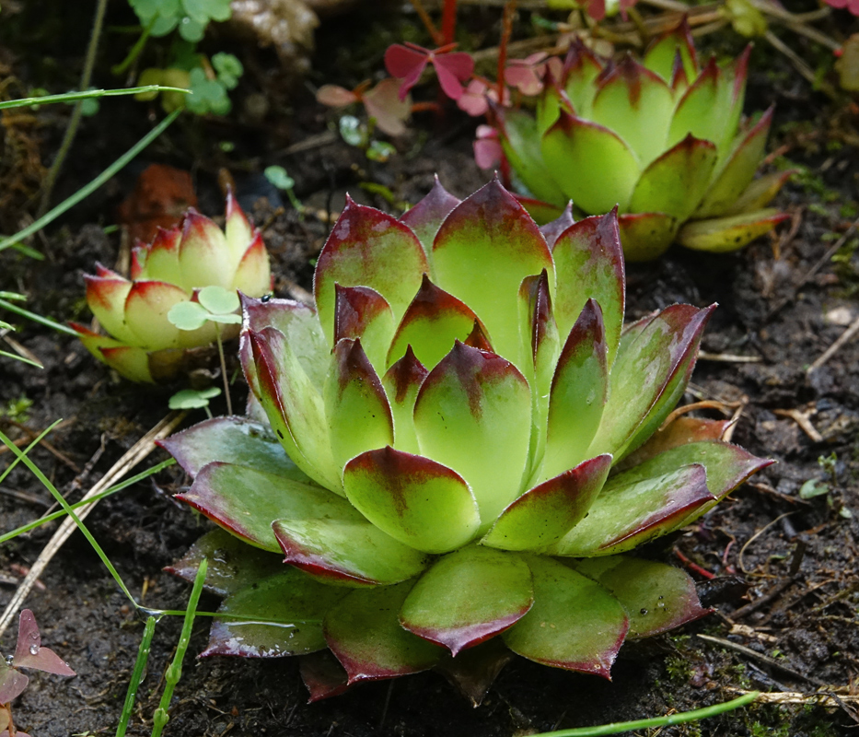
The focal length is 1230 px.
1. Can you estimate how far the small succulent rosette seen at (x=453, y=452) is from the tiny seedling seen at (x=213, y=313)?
The tiny seedling seen at (x=213, y=313) and the small succulent rosette seen at (x=453, y=452) are 5.3 centimeters apart.
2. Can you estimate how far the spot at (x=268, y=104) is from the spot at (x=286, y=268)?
The spot at (x=286, y=268) and the spot at (x=268, y=104) are 4.4 centimeters apart.
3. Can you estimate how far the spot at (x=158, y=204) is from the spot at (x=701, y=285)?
The spot at (x=701, y=285) and the spot at (x=158, y=204) are 10.0 centimeters apart.
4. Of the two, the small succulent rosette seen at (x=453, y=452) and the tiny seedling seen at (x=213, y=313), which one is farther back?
Seen from the camera, of the small succulent rosette seen at (x=453, y=452) and the tiny seedling seen at (x=213, y=313) the further one is the tiny seedling.
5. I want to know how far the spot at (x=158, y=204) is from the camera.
The camera is separated from the spot at (x=158, y=204) by 22.8 centimeters.
